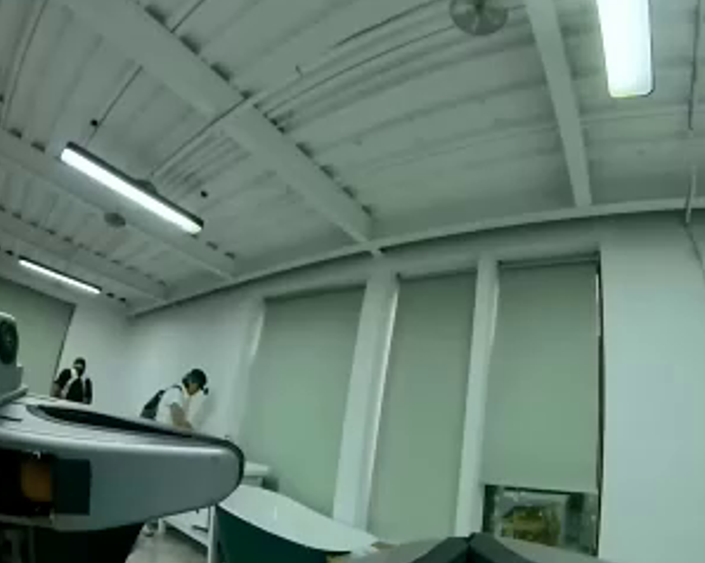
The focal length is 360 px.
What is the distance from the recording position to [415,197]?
2644 mm

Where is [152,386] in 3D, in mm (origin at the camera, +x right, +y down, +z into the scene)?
(-2810, 1302, 4801)

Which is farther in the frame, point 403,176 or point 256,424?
point 256,424

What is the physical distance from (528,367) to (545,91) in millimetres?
1628

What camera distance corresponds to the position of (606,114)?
1560 millimetres

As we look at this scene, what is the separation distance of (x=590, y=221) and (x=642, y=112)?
2.744ft

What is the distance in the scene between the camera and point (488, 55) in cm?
157.3

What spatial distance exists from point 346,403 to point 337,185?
1.65m

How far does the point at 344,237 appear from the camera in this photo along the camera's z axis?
3175mm

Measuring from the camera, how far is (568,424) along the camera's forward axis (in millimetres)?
1700

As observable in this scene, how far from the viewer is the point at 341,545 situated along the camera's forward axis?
1.96 metres

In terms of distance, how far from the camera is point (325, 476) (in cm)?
260.1

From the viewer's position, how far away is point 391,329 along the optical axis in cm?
286.4

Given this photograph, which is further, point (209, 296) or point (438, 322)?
point (209, 296)

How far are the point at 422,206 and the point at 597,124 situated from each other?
1369mm

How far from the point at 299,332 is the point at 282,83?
2.23 m

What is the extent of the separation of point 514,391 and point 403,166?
1.66 m

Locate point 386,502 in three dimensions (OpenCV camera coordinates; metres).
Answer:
(0.166, 1.537, 2.216)

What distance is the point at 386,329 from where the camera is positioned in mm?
2838

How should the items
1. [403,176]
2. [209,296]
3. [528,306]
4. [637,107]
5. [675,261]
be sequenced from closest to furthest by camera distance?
[637,107] → [675,261] → [528,306] → [403,176] → [209,296]

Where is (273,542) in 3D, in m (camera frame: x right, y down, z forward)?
(-0.537, 1.410, 1.730)

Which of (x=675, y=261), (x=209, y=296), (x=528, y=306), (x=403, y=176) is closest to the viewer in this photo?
(x=675, y=261)

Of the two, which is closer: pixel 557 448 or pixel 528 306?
pixel 557 448
